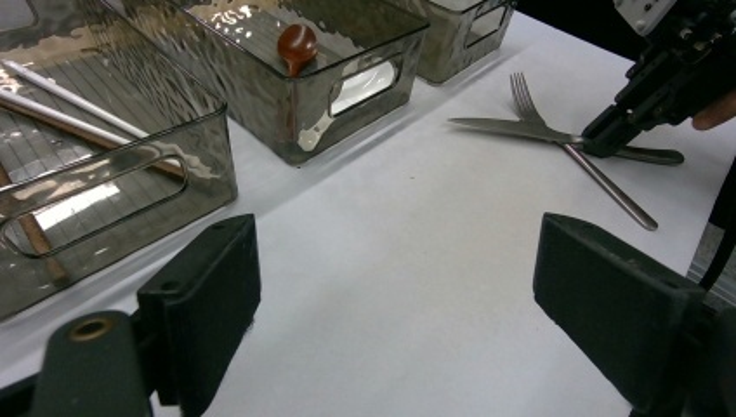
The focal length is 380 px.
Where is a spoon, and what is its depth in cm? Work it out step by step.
Position in the image: (297, 39)
Edge pixels: (285, 58), (311, 32)
Size in the image = √((311 - 285)² + (58 - 32)²) = 37 px
True size ≈ 3.7 cm
Depth = focal length × true size / size in the image = 380 × 3.7 / 37 = 38.0 cm
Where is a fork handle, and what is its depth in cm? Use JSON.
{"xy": [622, 198], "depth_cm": 31.4}
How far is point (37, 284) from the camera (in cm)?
19.3
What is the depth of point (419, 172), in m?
0.309
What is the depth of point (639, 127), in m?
0.311
